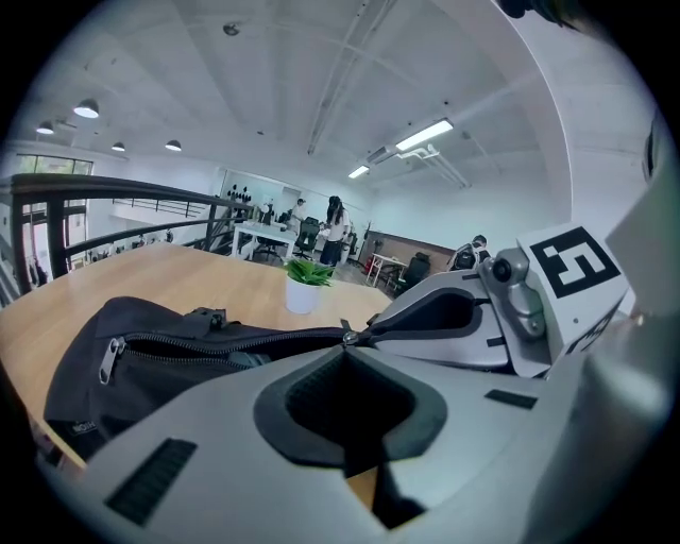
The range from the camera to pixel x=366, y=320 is 51.7 centimeters.
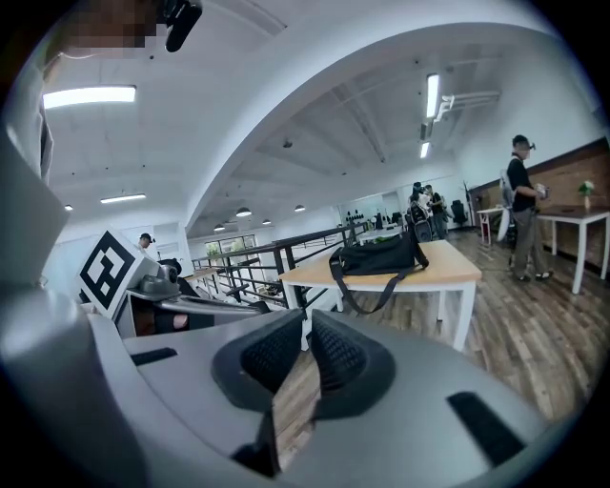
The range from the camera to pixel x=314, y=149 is 392.7 centimeters.
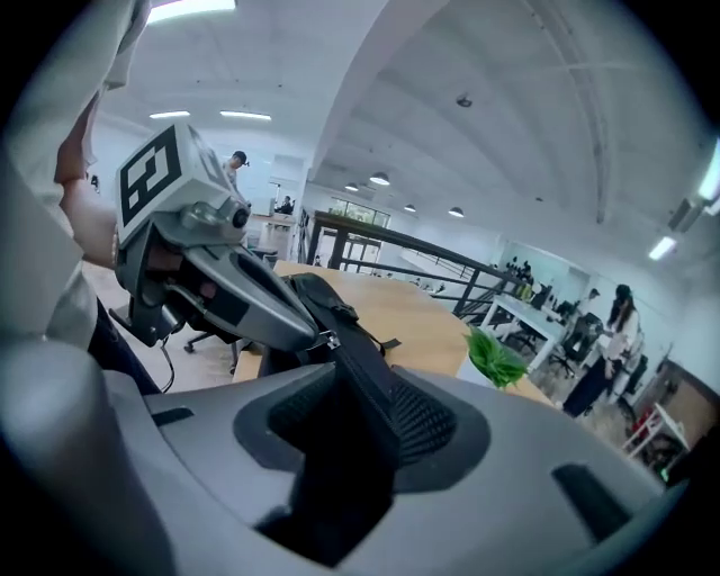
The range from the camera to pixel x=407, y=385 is 8.2 centimeters.
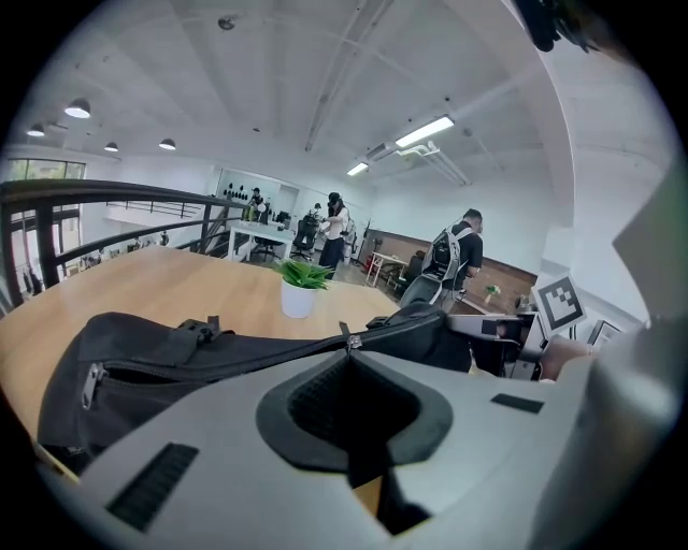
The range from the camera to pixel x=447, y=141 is 211.7 centimeters.
